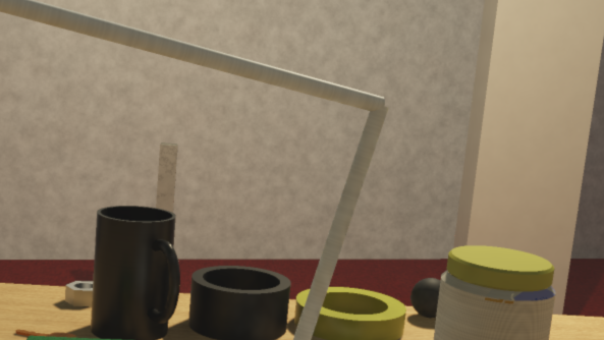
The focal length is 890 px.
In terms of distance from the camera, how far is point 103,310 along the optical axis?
0.80 m

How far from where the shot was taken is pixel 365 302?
94.2 centimetres

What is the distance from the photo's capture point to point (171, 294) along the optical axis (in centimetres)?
77.4

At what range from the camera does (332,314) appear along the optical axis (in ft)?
2.83

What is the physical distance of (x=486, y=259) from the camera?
651mm

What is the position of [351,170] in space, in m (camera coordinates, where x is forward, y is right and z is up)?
(0.623, 0.035, 0.000)

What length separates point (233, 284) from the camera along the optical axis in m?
0.91

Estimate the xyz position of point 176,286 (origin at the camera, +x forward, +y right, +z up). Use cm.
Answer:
(77.3, -10.9, -10.1)

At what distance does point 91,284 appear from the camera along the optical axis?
912 mm

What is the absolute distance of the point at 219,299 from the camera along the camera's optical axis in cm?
82.6

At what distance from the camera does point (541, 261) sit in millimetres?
661

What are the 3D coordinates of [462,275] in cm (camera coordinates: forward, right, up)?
(63.8, 11.5, -7.6)
